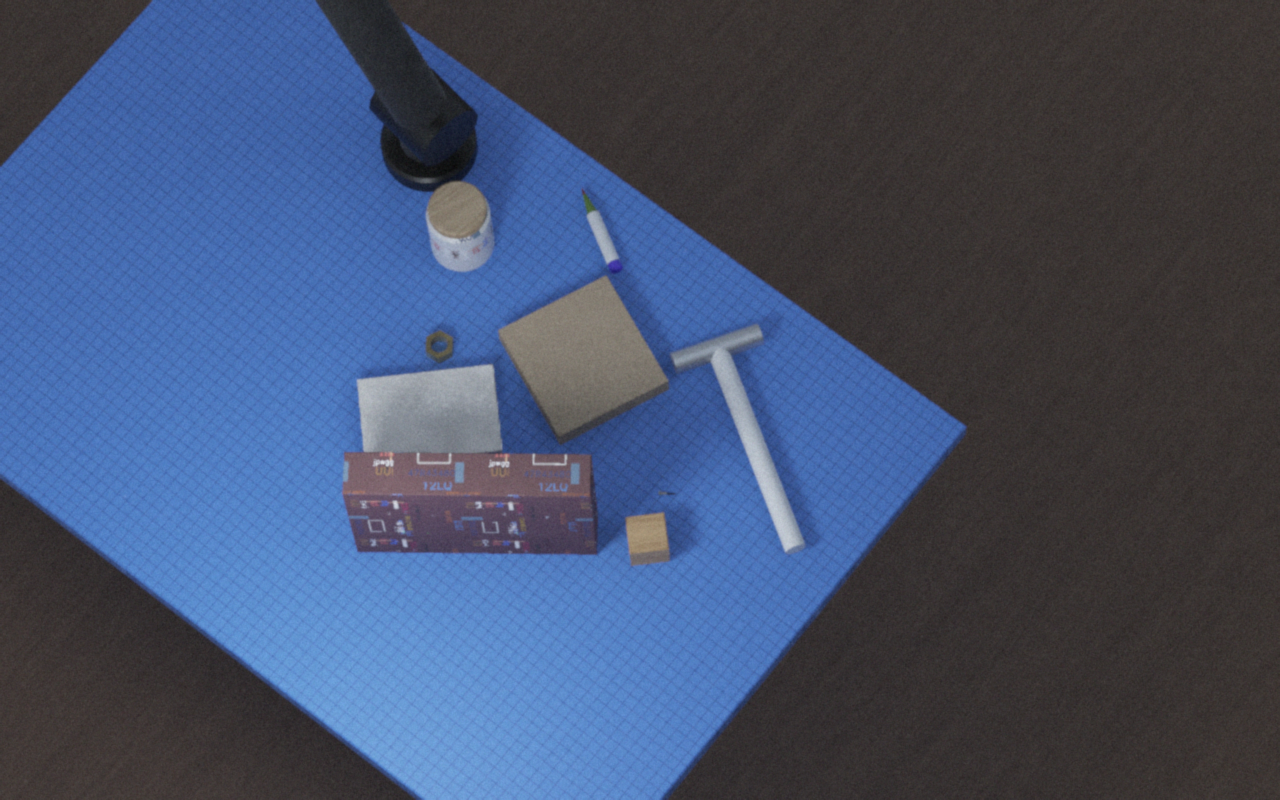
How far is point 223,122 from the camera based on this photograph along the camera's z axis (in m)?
5.50

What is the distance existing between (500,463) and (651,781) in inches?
16.20

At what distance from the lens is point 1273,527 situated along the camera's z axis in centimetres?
594.5

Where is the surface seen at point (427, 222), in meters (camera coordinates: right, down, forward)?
(-0.253, -0.211, 5.348)

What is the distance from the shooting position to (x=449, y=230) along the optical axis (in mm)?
5322

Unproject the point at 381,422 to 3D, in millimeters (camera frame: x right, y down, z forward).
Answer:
(-306, 27, 5327)

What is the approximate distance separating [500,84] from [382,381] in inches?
38.00

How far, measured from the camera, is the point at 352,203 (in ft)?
17.91

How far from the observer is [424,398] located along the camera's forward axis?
5.34 metres

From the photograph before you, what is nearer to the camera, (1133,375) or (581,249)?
(581,249)

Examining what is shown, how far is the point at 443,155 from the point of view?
5.39 m

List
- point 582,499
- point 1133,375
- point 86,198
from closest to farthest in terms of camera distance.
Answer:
1. point 582,499
2. point 86,198
3. point 1133,375

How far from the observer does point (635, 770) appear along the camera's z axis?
5.19m

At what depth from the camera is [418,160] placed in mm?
5435

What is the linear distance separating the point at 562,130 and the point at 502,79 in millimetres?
115

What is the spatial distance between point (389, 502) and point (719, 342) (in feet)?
1.56

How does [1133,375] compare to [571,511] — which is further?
[1133,375]
